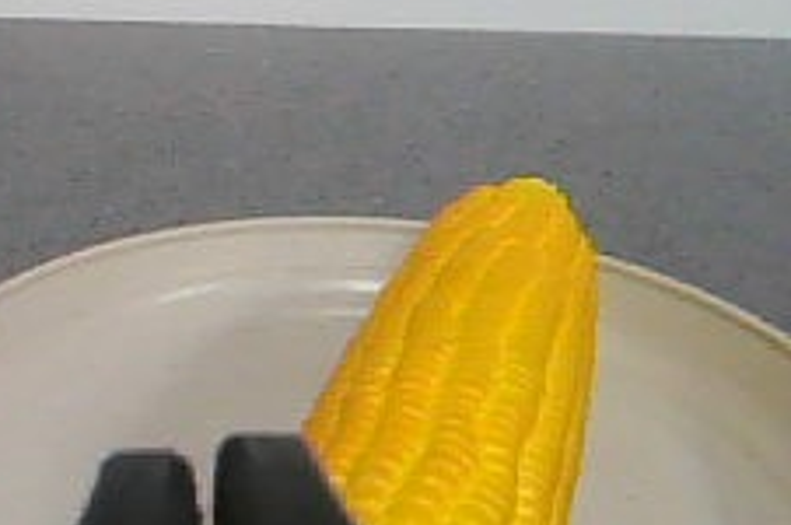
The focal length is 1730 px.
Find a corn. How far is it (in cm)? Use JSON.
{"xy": [449, 421], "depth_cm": 29.3}
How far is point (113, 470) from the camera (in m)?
0.111
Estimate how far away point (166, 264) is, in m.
0.416
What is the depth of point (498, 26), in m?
0.672
